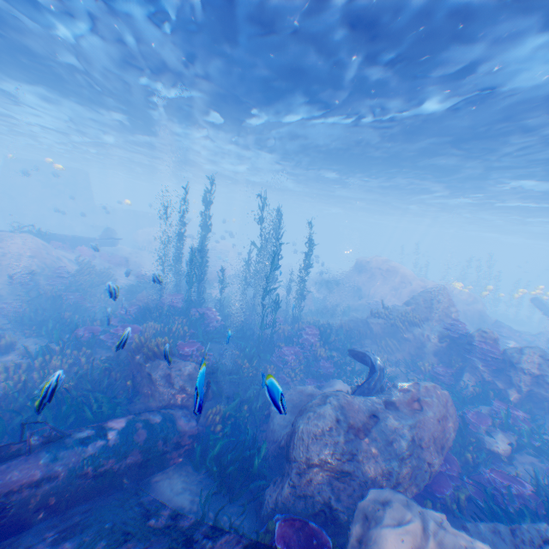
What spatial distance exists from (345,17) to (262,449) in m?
12.5

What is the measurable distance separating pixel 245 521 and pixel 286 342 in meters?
8.93

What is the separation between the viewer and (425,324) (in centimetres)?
1478

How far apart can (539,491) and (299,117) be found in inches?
695

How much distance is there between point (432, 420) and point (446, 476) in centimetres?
164

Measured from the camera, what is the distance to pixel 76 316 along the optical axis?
14.1m

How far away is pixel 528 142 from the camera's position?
549 inches

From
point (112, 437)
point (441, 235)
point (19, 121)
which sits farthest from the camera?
point (441, 235)

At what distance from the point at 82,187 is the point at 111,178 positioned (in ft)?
82.6

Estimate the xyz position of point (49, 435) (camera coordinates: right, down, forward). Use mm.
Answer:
(-4368, 3120, 5324)

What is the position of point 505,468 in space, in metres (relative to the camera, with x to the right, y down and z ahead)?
(7.50, 6.30, 8.91)

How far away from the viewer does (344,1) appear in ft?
24.8

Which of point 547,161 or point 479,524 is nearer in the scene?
point 479,524

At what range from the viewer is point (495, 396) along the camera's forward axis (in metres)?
11.4

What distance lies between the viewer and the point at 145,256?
3173 centimetres

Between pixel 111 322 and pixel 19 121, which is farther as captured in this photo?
pixel 19 121

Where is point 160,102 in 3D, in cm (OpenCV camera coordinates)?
(-669, -1012, 1616)

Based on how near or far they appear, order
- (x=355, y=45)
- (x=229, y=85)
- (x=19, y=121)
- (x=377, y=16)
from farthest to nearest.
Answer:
1. (x=19, y=121)
2. (x=229, y=85)
3. (x=355, y=45)
4. (x=377, y=16)

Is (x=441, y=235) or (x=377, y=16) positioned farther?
(x=441, y=235)

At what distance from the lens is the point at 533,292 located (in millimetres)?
24250

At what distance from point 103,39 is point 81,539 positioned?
15698 millimetres

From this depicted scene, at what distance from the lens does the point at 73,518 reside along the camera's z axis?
5121 millimetres

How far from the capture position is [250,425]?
977 centimetres
